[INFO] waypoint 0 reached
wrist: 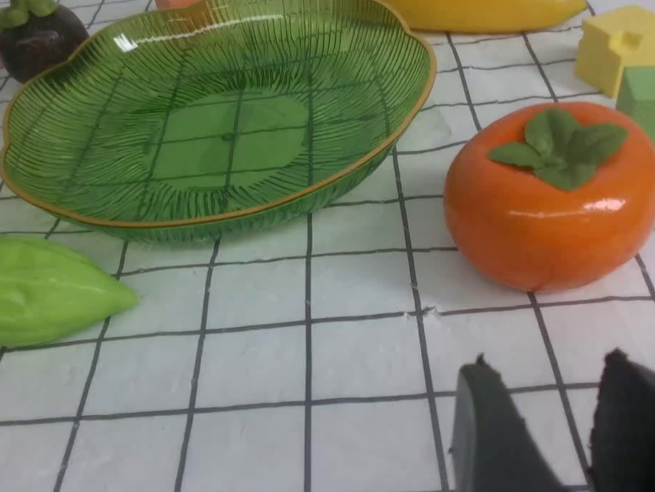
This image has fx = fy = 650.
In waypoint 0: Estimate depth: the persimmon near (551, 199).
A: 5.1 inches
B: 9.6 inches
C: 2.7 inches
B: 9.6 inches

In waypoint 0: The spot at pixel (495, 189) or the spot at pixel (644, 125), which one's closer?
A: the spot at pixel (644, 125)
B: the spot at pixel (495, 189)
B: the spot at pixel (495, 189)

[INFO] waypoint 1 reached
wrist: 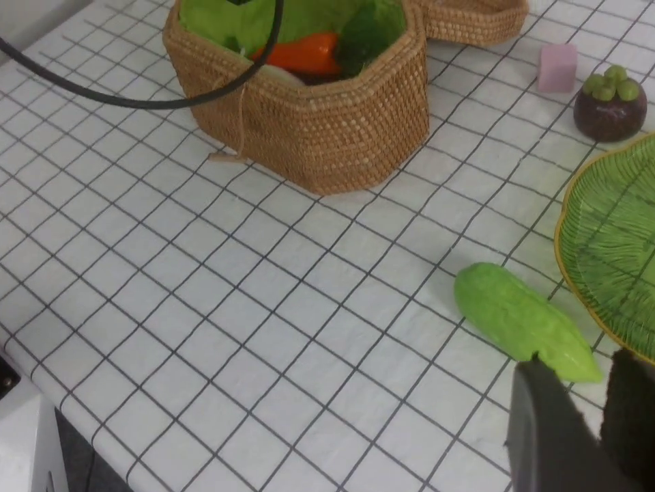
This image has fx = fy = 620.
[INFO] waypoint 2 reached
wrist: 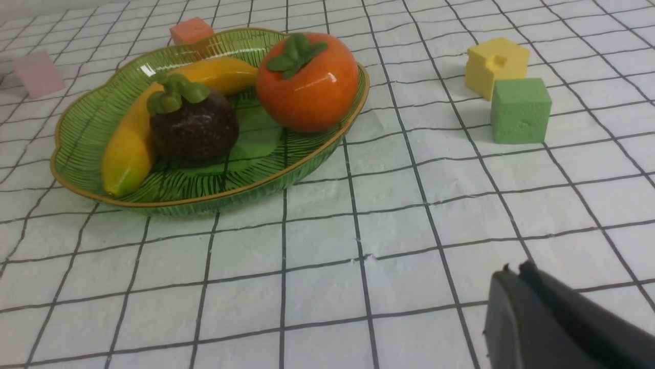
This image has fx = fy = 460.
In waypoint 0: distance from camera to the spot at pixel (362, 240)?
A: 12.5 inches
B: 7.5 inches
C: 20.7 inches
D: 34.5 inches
A: 12.5 inches

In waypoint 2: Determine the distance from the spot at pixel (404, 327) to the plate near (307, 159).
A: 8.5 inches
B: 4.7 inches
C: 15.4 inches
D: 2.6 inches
B: 4.7 inches

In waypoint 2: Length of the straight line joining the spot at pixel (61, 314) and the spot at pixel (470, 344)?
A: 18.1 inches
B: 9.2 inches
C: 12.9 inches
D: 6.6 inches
B: 9.2 inches

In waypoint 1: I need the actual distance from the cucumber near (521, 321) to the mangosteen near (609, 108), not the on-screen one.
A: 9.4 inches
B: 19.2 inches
A: 9.4 inches

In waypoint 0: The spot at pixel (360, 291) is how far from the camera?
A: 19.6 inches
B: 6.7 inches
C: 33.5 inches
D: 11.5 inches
D: 11.5 inches

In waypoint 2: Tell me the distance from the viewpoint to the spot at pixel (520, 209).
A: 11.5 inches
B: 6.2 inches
A: 11.5 inches

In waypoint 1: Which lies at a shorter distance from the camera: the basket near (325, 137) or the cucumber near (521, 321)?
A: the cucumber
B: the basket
A: the cucumber

